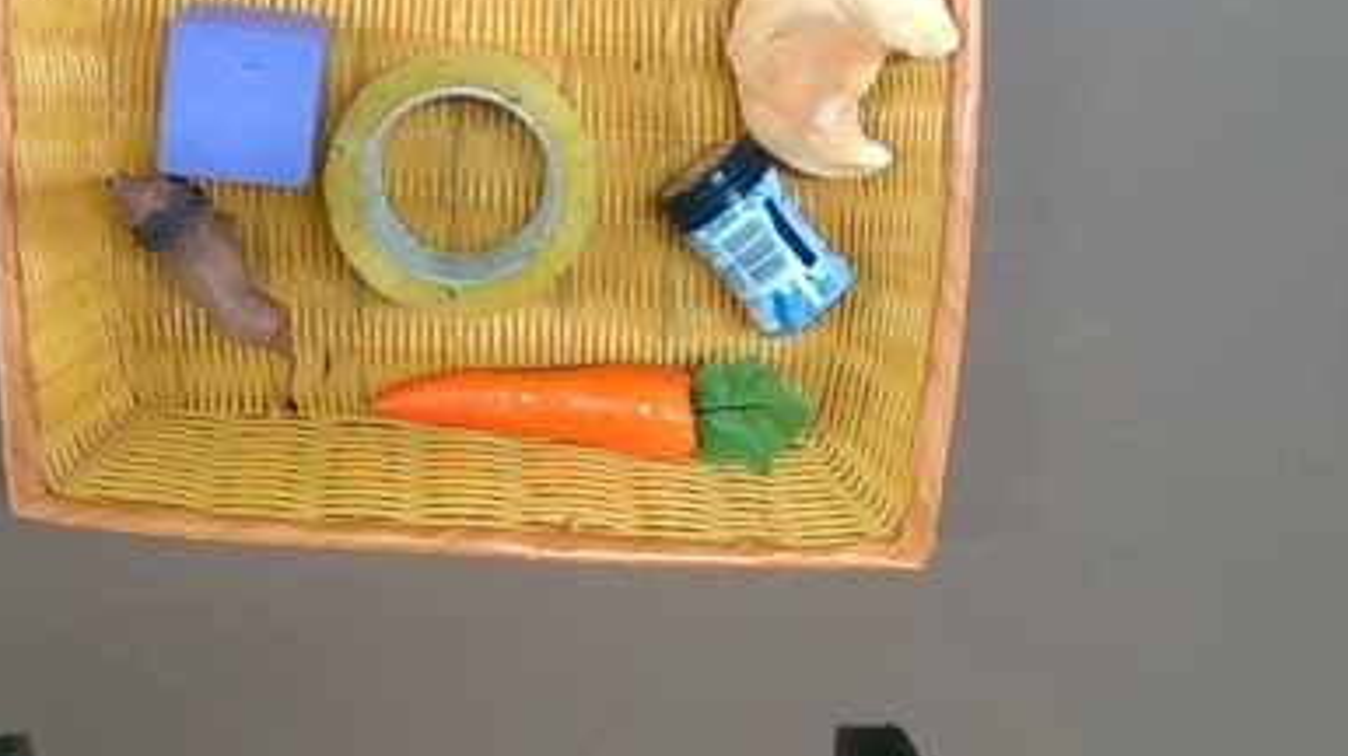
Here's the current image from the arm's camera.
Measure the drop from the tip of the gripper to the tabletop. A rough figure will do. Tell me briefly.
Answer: I'd estimate 0.44 meters.
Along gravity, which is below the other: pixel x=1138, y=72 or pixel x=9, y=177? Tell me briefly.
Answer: Pixel x=1138, y=72 is lower.
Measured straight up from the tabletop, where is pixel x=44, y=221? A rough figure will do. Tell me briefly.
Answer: Its height is 0.04 meters.
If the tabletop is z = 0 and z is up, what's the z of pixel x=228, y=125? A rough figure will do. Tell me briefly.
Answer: Its height is 0.06 meters.
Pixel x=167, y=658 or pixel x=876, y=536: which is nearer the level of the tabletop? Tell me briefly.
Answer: Pixel x=167, y=658 is lower.
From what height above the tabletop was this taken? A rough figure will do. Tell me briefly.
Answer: It's 0.59 meters up.
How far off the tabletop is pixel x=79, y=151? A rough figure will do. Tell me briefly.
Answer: It's 0.02 meters up.
